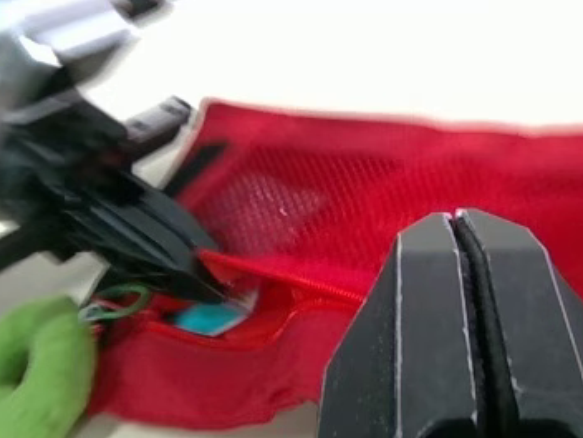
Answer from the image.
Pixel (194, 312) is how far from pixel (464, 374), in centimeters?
21

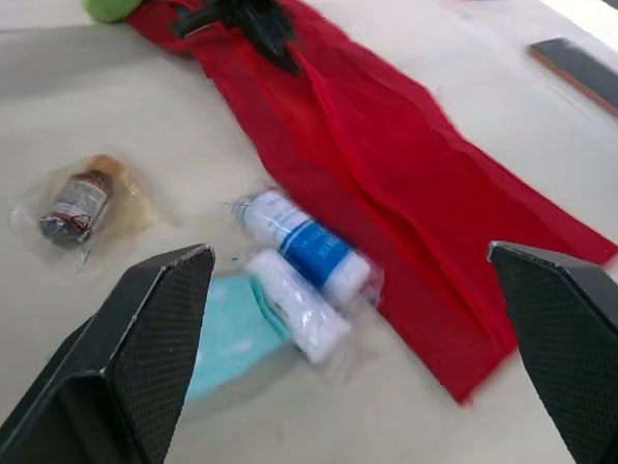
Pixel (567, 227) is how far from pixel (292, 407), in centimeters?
24

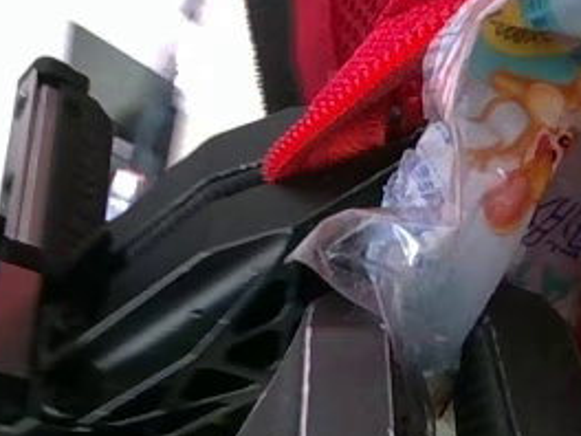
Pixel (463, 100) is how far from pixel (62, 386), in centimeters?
8

